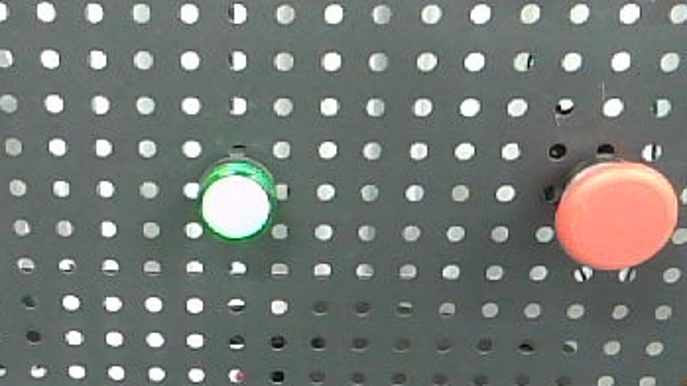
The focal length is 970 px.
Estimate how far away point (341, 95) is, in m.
0.33
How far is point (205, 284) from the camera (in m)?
0.36
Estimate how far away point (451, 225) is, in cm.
34.6
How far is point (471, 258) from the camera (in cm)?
35.1
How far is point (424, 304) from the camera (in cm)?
36.1
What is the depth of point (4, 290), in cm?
36.7
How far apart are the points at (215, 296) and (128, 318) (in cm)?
3.5
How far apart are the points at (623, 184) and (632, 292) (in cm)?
6.0
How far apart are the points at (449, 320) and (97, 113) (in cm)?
15.1
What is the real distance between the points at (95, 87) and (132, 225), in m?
0.05
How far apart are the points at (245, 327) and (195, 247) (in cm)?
3.8
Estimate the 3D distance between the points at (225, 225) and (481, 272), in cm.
9.6
